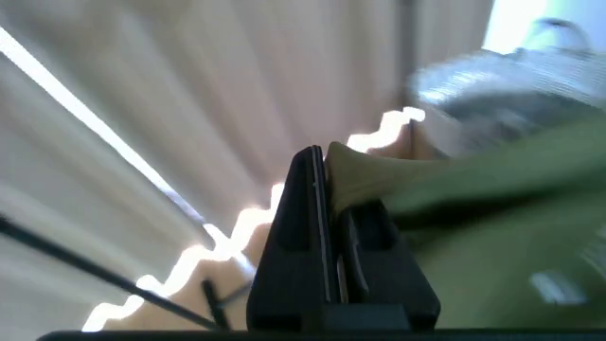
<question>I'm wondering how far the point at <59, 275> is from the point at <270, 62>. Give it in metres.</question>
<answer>Approximately 0.864 m.</answer>
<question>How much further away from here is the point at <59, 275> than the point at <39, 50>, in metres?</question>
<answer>Approximately 0.363 m.</answer>
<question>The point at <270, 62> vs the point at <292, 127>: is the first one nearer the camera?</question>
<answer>Yep.</answer>
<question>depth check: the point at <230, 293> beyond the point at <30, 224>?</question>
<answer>Yep.</answer>
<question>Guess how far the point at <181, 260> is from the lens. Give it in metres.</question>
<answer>Approximately 1.143 m.</answer>
